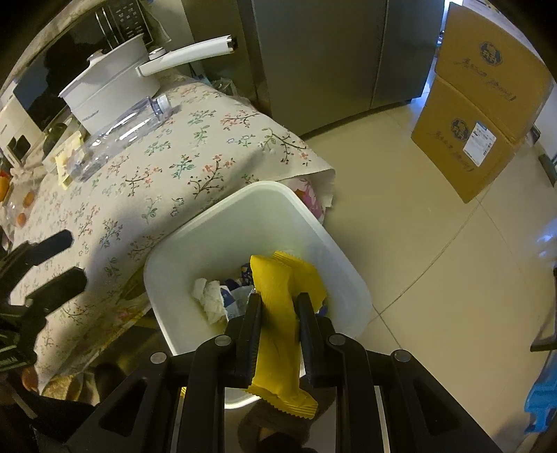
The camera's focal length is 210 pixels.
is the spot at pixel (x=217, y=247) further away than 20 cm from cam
Yes
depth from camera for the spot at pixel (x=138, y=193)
It's about 22.9 cm away.
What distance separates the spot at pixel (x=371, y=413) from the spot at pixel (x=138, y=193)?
Just about 30.4 cm.
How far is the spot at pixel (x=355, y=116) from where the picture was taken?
It's roughly 68.5 cm from the lens.
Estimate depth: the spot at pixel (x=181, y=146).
The spot at pixel (x=181, y=146) sits about 25.2 cm away.
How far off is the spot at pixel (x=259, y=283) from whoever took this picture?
Its depth is about 12.1 cm.
